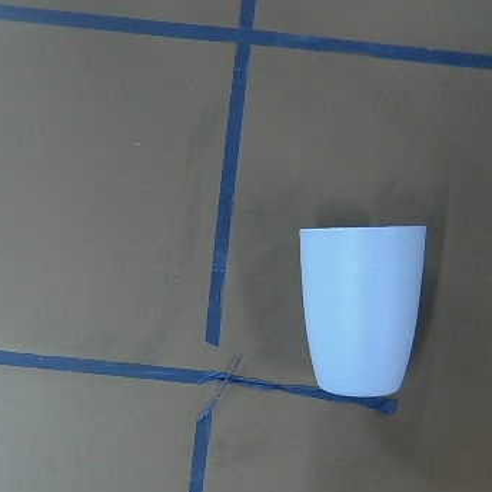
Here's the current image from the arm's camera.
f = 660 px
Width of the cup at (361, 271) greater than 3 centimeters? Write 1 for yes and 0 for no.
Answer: 1
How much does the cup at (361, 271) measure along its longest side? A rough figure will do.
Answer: 10 centimeters.
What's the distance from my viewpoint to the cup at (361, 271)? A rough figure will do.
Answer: 40 centimeters.
